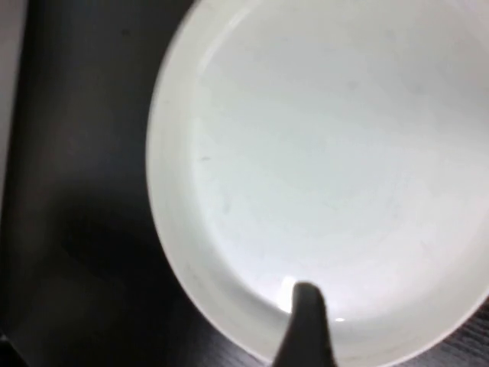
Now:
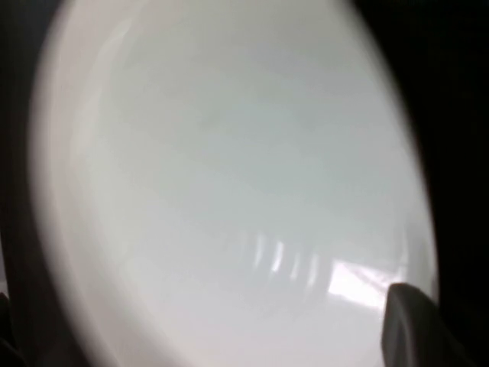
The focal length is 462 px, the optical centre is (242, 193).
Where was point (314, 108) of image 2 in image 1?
[335, 111]
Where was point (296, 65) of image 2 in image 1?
[327, 79]
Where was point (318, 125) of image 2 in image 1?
[337, 123]
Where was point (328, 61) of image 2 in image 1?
[350, 80]
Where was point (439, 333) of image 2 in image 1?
on the gripper
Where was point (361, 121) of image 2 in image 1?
[367, 124]
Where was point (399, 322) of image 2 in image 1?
on the gripper
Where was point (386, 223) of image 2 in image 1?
[376, 196]
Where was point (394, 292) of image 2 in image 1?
on the gripper
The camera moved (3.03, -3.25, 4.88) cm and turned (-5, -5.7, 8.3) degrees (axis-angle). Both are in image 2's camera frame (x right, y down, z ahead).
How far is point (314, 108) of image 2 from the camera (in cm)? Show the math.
Same point in image 1: (335, 111)
Lens distortion: small
Corrected for the turn = (335, 111) rotated by (5, 5.7, -8.3) degrees = (370, 49)
Disparity in y = 49 - 108 = -59 px
Pixels from centre = 49 - 193 = -144 px
Depth = (focal length · move down - pixels from centre · move ahead) / disparity = (462 · (-3.25) - (-144) · 4.88) / (-59) = (-1501.5 - (-702.72)) / (-59) = -798.78 / (-59) = 13.5 cm
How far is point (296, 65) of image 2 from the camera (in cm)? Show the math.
Same point in image 1: (327, 79)
Lens distortion: small
Corrected for the turn = (327, 79) rotated by (5, 5.7, -8.3) degrees = (357, 17)
Disparity in x = 357 - 296 = 61 px
Pixels from centre = 357 - 242 = 115 px
Depth = (focal length · move right - pixels from centre · move ahead) / disparity = (462 · 3.03 - 115 · 4.88) / 61 = (1399.86 - 561.2) / 61 = 838.66 / 61 = 13.7 cm
